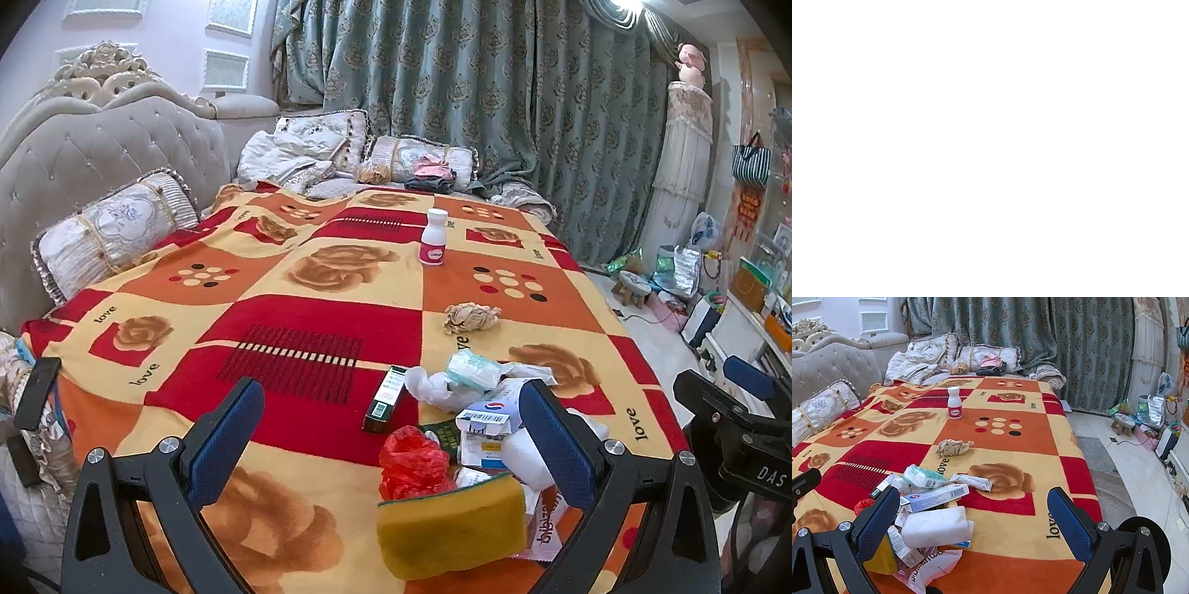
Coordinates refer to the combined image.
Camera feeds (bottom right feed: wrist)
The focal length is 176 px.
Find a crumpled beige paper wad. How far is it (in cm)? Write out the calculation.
Location: (953, 448)
Opposite edges: (936, 449), (973, 444)
Apparent size = √((973 − 936)² + (449 − 444)²) = 37 px
Physical size ≈ 9.0 cm
Distance = focal length × physical size / apparent size = 176 × 9.0 / 37 = 42.8 cm
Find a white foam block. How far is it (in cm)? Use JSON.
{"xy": [936, 527], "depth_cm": 19.2}
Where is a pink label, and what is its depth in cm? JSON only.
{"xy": [956, 407], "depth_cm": 58.4}
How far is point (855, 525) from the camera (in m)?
0.065
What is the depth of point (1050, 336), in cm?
154.6
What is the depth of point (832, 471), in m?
0.378
